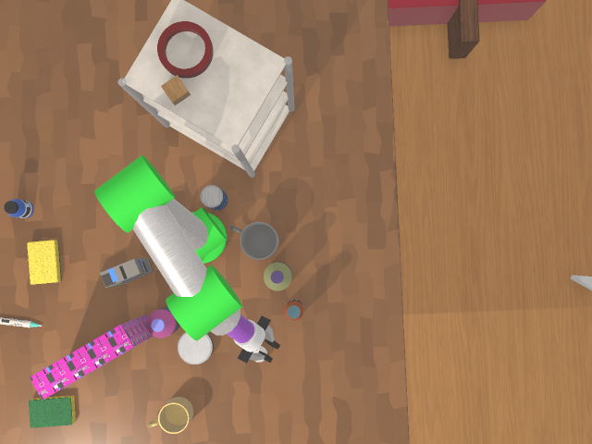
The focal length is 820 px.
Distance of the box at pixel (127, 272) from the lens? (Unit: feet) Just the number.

6.1

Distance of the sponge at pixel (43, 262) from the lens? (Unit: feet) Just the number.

6.5

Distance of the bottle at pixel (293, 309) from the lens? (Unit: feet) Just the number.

6.2

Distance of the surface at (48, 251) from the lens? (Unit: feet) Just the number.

6.5

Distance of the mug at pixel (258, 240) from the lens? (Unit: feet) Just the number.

6.6

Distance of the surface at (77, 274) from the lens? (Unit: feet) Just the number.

6.6

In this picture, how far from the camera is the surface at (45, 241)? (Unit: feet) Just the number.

6.5

